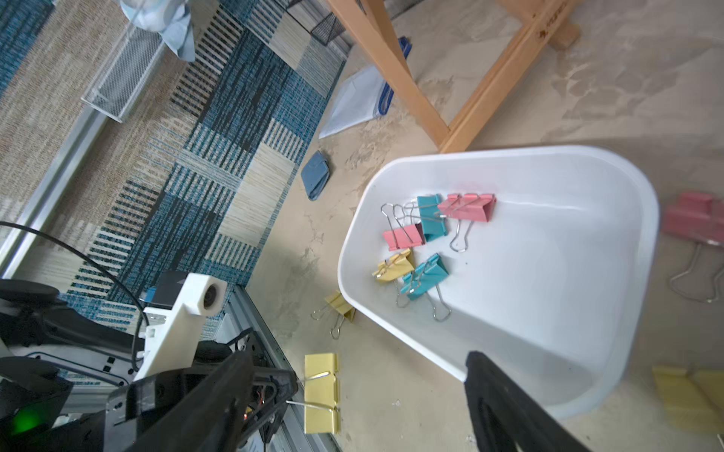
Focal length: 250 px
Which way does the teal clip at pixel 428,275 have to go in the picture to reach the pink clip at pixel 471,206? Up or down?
Up.
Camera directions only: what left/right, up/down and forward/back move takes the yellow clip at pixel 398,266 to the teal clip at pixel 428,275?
Right by 1.0 inches, down by 0.2 inches, back by 1.3 inches.
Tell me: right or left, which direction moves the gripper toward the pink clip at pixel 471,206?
Right.
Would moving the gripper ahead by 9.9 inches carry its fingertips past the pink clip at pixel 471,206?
Yes.
